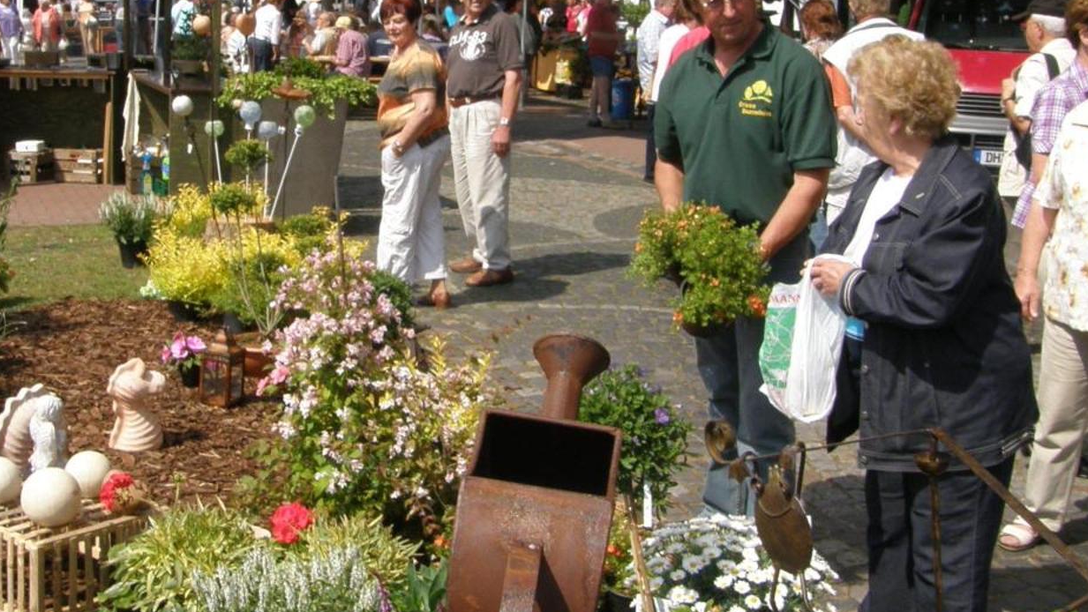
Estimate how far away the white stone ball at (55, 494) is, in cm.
440.6
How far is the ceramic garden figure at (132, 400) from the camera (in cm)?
573.8
